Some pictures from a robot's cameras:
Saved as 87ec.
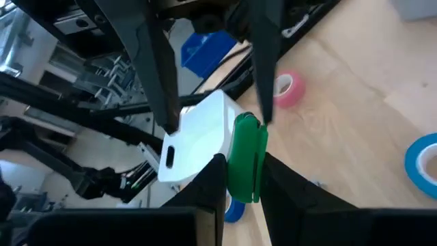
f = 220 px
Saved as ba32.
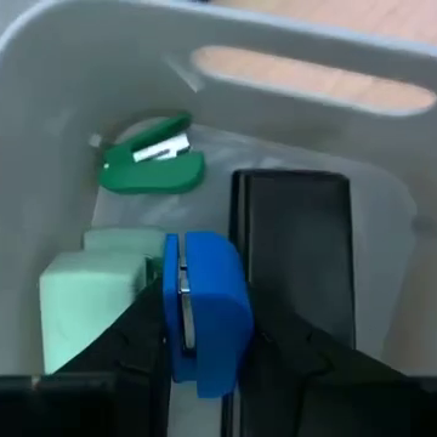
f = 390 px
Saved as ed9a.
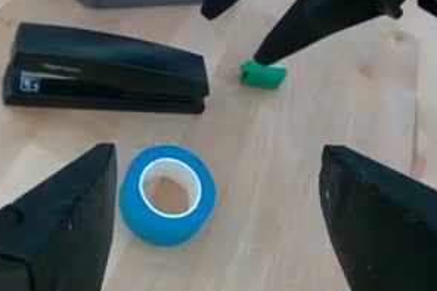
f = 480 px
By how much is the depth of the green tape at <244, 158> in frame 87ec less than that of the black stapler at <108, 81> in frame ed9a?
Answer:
9.9 inches.
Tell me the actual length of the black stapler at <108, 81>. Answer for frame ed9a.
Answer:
Approx. 5.7 inches.
